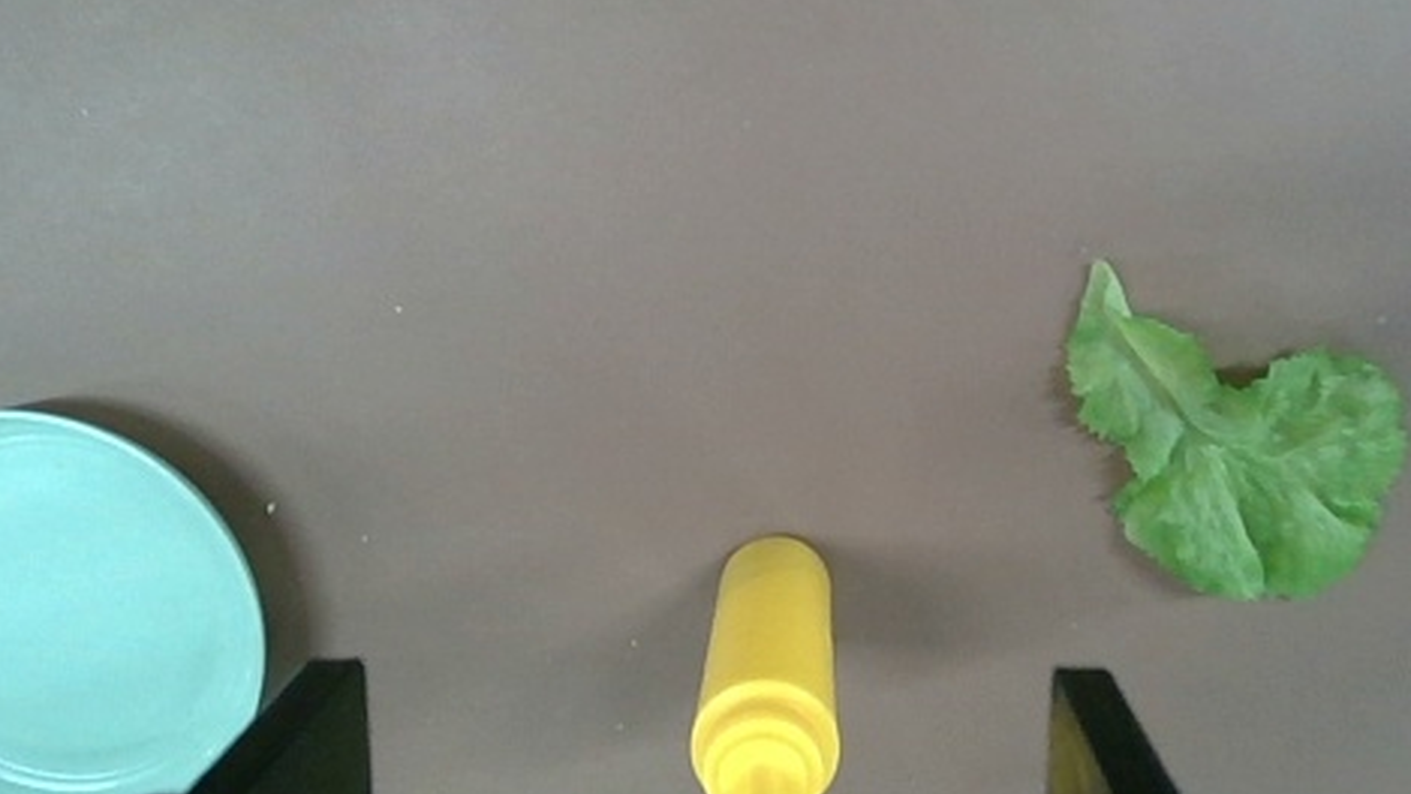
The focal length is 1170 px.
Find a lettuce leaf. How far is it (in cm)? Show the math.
Pixel: (1253, 497)
Endpoints: (1078, 399), (1380, 511)
Apparent size = √((1380 - 1078)² + (511 - 399)²) = 322 px
Real size ≈ 14.1 cm
Distance = focal length × real size / apparent size = 1170 × 14.1 / 322 = 51.2 cm
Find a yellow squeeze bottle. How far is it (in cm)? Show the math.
Pixel: (765, 744)
Endpoints: (695, 772), (837, 743)
Apparent size = √((837 - 695)² + (772 - 743)²) = 145 px
Real size ≈ 4.6 cm
Distance = focal length × real size / apparent size = 1170 × 4.6 / 145 = 37.1 cm
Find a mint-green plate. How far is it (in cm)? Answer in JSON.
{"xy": [43, 609], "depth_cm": 50.5}
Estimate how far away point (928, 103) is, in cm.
47.6
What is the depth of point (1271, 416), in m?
0.475
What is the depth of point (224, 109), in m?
0.478
